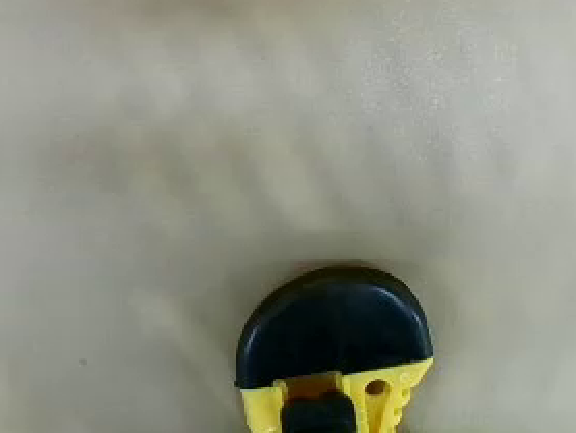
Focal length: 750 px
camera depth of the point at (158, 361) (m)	0.14
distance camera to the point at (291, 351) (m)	0.13
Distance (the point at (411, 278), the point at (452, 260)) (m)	0.01
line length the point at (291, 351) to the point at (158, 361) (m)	0.03
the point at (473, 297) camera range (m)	0.14
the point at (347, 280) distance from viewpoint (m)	0.13
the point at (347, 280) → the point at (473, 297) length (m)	0.03
